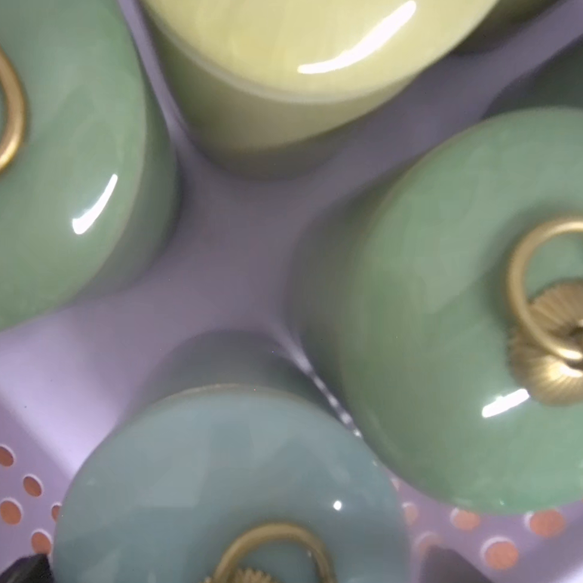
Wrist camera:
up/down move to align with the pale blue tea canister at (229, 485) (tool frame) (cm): up: 2.5
